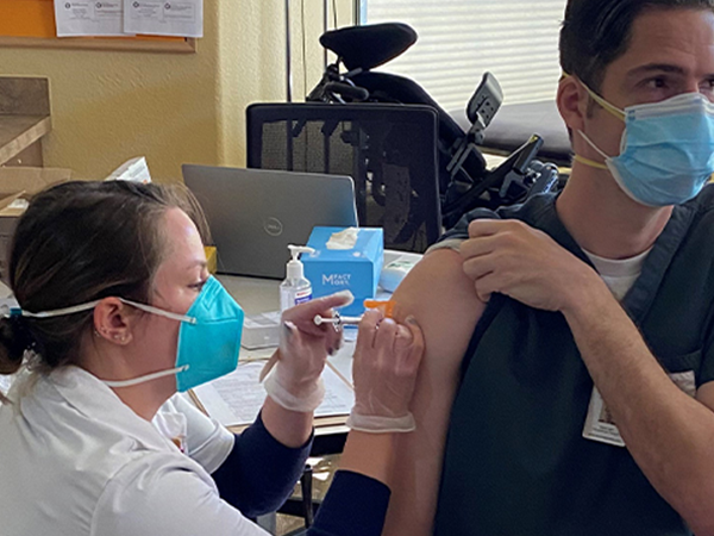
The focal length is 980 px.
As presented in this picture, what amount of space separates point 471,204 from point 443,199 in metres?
0.08

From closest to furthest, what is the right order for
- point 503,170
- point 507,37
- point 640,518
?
point 640,518
point 503,170
point 507,37

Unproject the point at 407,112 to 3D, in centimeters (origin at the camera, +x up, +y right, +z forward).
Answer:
(40, 13, 254)

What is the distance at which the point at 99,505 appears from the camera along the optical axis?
1.07 metres

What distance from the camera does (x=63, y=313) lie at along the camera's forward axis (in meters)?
1.21

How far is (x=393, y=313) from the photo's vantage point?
4.07 feet

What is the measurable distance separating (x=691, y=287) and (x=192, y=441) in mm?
731

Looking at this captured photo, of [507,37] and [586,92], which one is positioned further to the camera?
[507,37]

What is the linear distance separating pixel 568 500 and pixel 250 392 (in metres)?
0.69

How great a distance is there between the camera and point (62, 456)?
1098 millimetres

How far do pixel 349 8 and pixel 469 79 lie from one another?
86 cm

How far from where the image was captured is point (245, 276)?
2.21 meters

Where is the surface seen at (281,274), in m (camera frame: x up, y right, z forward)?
(-0.01, -0.17, 2.18)

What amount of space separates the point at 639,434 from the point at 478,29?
11.2 ft

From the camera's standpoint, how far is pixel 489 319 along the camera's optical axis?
1191 millimetres

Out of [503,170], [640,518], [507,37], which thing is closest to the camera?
[640,518]

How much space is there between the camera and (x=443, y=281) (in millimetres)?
1222

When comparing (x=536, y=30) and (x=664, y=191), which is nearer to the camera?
(x=664, y=191)

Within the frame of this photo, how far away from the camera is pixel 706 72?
3.88 ft

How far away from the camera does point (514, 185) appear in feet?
8.94

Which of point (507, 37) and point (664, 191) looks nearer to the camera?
point (664, 191)

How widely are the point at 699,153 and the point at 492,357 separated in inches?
15.0

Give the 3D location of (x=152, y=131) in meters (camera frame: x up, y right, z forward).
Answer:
(0.44, -0.66, 3.20)
